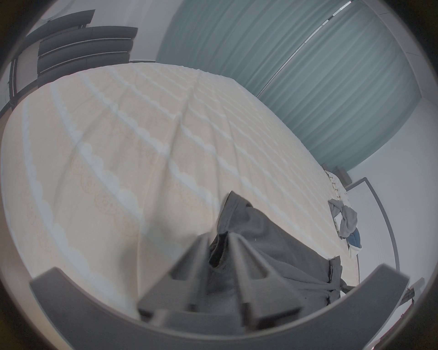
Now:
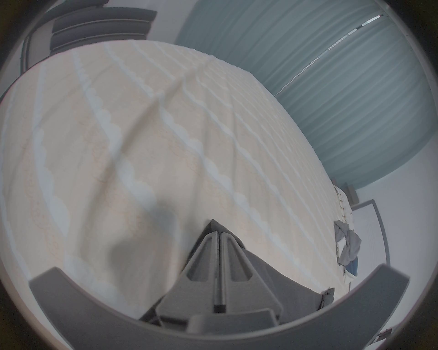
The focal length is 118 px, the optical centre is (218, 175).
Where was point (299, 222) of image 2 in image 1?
[292, 197]
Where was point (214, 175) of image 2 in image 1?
[225, 166]
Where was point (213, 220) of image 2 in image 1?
[231, 191]
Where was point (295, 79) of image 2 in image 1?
[275, 78]
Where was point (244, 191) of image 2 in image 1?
[246, 175]
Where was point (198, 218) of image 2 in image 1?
[222, 191]
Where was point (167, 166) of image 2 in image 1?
[197, 162]
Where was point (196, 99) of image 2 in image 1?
[200, 115]
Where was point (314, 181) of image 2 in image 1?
[302, 167]
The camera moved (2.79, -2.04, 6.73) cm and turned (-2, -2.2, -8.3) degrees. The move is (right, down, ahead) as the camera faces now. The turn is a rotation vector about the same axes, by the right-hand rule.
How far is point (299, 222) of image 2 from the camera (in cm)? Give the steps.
In image 1: (292, 197)
Lens distortion: too large to triangulate
Depth ≈ 21.0 cm
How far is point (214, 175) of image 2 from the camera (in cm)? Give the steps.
In image 1: (225, 166)
Lens distortion: small
Without the rotation = (225, 166) rotated by (2, 2.2, 8.3) degrees = (231, 163)
Shift in x = 231 − 214 = 17 px
Pixels from centre = 231 − 218 = 13 px
Depth = (focal length × move right − pixels from centre × move ahead) ÷ shift = (118 × 2.79 − 13 × 6.73) ÷ 17 = (329.22 − 87.49) ÷ 17 = 241.73 ÷ 17 = 14.2 cm
